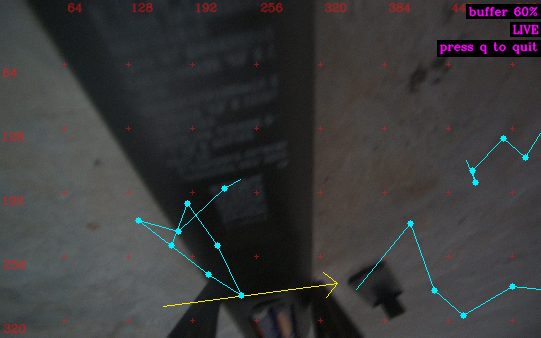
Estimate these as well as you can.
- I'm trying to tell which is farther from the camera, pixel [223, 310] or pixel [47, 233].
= pixel [223, 310]
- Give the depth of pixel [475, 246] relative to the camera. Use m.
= 0.119
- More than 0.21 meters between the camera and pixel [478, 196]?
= No
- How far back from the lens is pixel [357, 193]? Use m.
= 0.075
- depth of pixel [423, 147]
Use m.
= 0.067
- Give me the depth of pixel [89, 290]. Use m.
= 0.083
